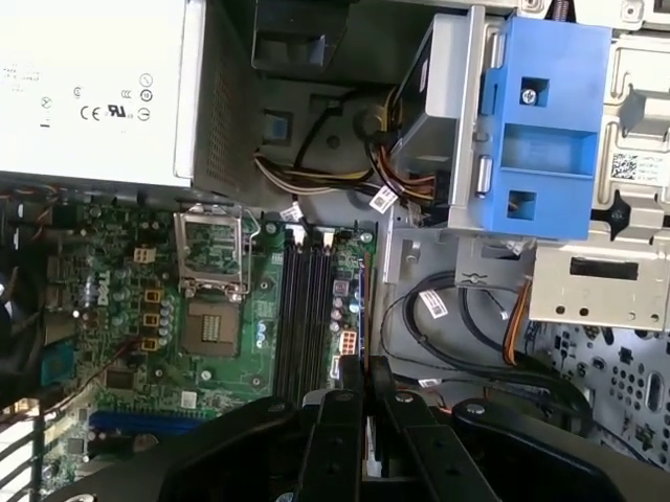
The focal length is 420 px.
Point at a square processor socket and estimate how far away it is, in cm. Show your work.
Pixel: (213, 323)
Edges: (186, 326), (239, 331)
Size in pixels = sqrt((239 - 186)^2 + (331 - 326)^2) = 53 px
Actual size ≈ 4.1 cm
Depth = focal length * actual size / size in pixels = 420 * 4.1 / 53 = 32.5 cm
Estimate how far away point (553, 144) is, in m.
0.17
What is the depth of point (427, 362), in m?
0.33
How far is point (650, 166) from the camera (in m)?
0.17
